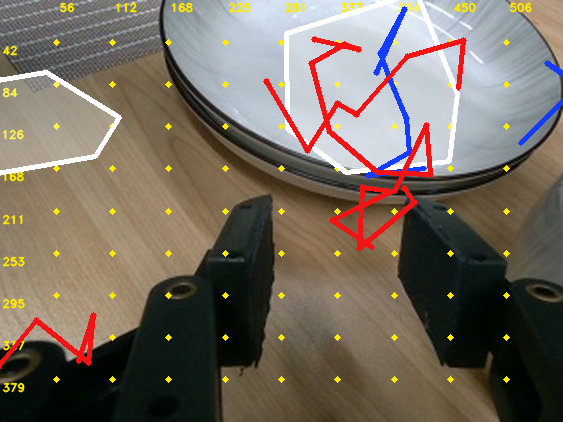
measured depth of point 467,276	0.07 metres
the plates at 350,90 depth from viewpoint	0.20 metres
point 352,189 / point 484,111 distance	0.10 metres
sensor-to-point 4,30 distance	0.21 metres
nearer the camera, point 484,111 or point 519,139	point 519,139
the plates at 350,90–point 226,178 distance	0.08 metres
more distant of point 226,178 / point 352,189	point 226,178
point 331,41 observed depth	0.21 metres
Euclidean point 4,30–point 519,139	0.26 metres
